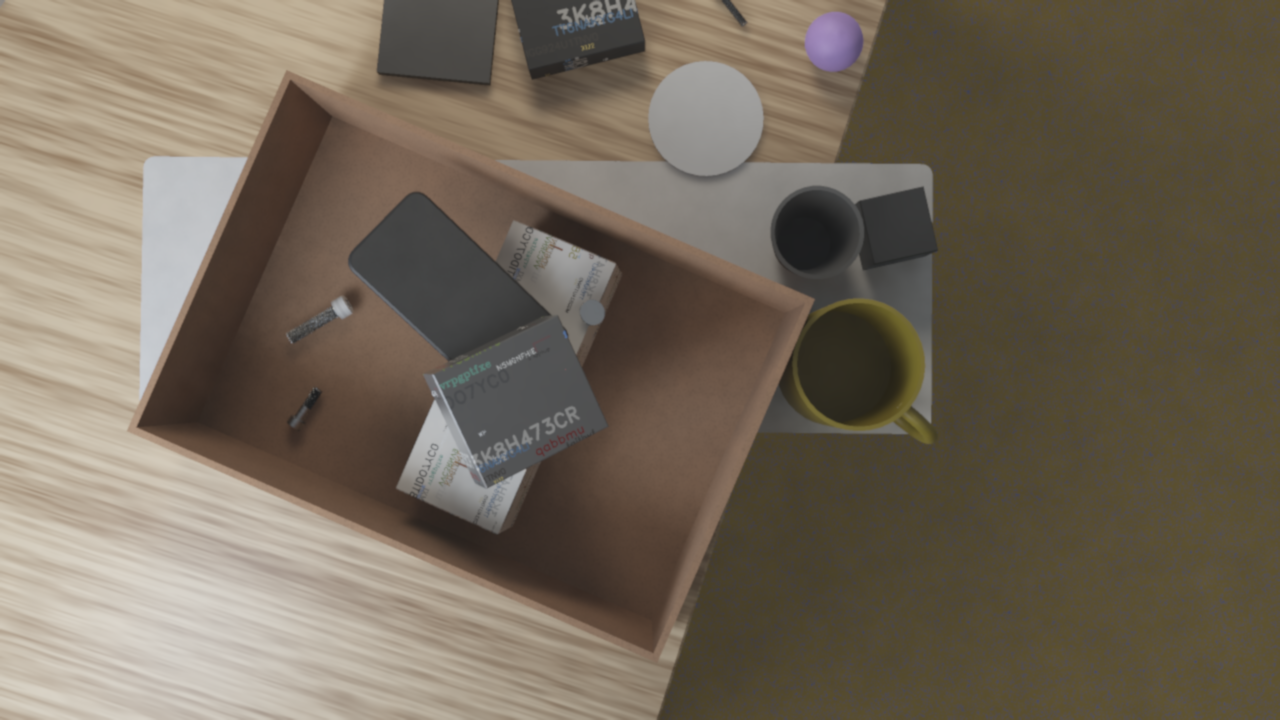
distance camera the spot at pixel (1175, 101)
Round it. 1.65 m
How far is the spot at pixel (599, 411) from where the picture was taken? Round it. 0.85 m
Depth reading at the ball near (834, 41)? Round it. 0.92 m
At what distance from the camera does the coin near (592, 312) appear? Round it. 0.89 m
What depth does the camera see the phone near (441, 279) at? Round it. 0.86 m
